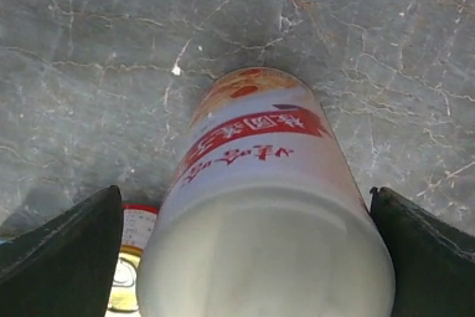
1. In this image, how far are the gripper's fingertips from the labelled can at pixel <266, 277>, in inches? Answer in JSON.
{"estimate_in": 1.4}
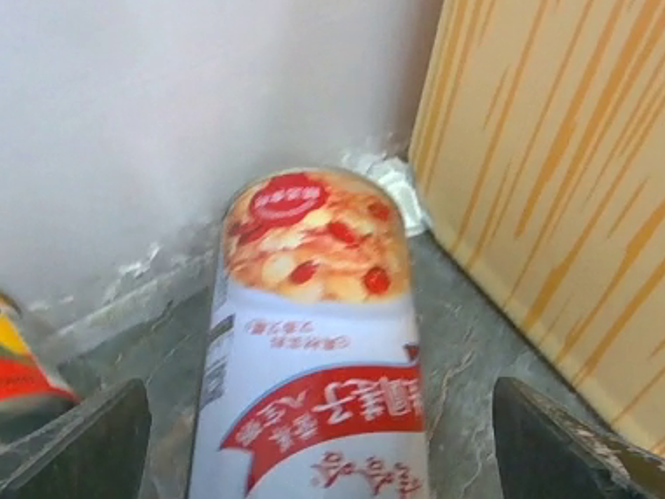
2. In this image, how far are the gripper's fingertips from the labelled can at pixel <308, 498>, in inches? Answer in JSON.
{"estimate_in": 0.9}
